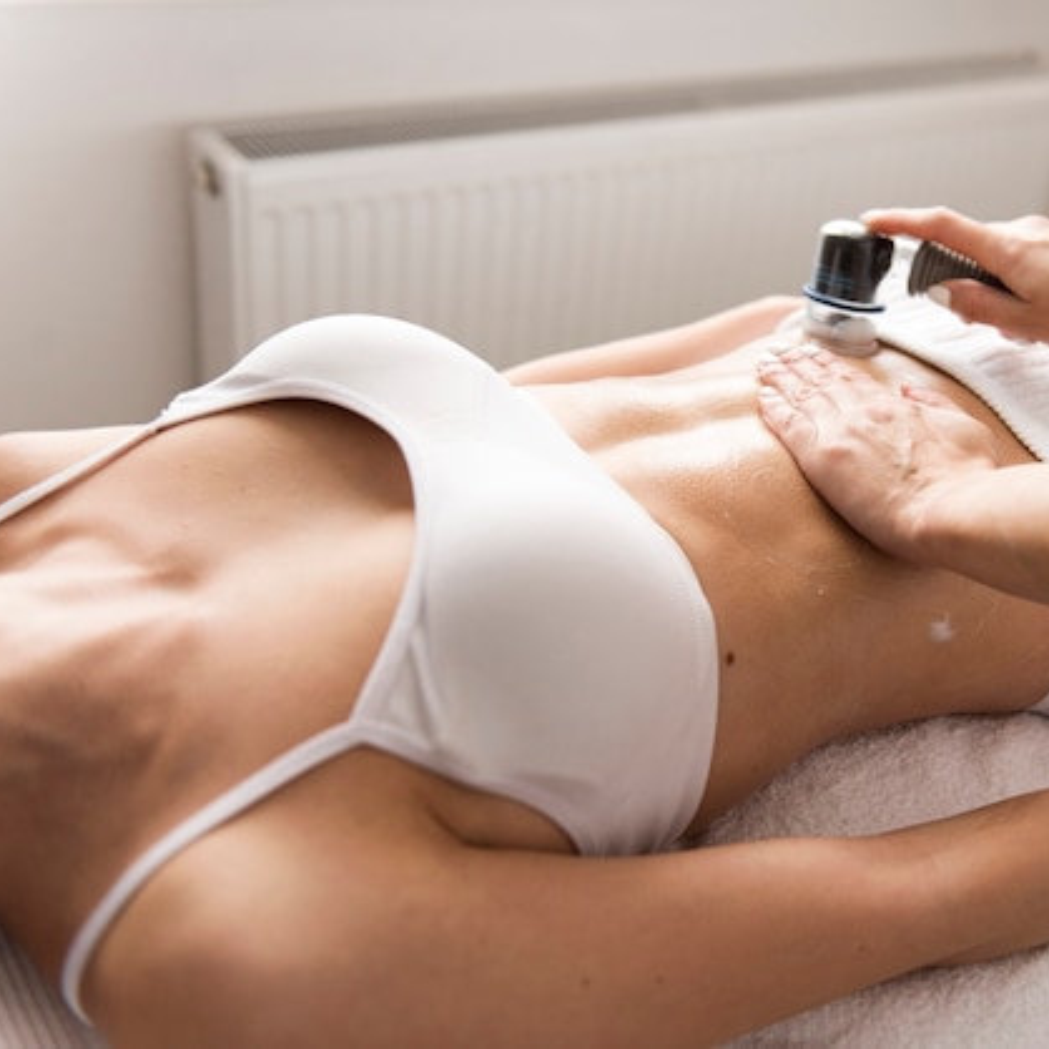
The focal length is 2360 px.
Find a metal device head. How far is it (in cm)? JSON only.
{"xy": [846, 287], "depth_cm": 190.7}
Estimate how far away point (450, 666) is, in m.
1.555
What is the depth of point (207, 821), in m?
1.499
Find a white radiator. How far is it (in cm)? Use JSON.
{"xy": [591, 202], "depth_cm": 250.5}
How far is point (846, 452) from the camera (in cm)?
175.9
